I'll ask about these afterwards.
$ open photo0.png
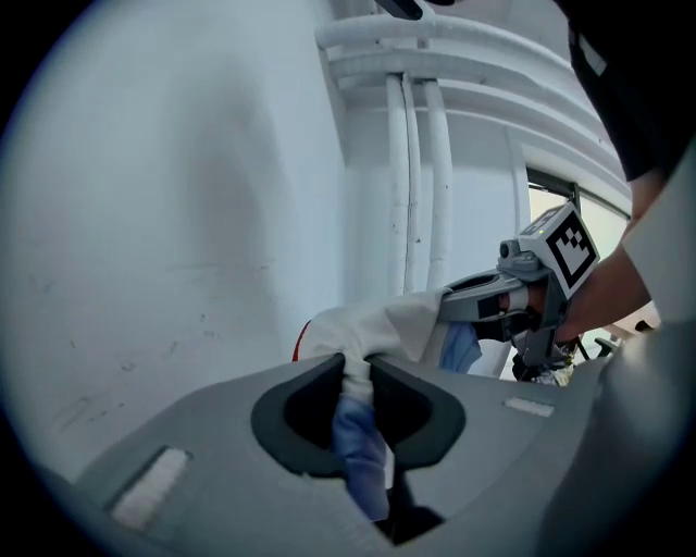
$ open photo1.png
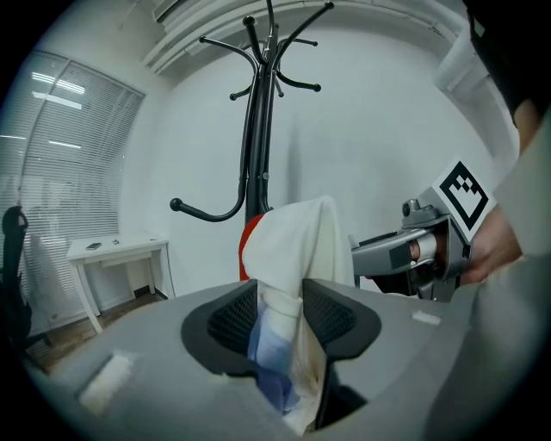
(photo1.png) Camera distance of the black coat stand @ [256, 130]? 19.8 centimeters
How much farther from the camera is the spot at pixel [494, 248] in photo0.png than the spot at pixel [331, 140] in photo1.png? 19.7 centimeters
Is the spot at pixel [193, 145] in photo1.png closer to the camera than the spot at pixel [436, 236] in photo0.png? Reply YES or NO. NO
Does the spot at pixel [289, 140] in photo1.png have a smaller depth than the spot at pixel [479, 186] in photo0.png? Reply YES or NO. YES
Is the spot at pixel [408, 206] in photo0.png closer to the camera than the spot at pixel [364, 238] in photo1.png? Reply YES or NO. NO
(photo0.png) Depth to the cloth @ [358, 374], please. 9.7 centimeters
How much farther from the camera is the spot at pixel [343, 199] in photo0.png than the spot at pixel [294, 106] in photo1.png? 23.9 centimeters
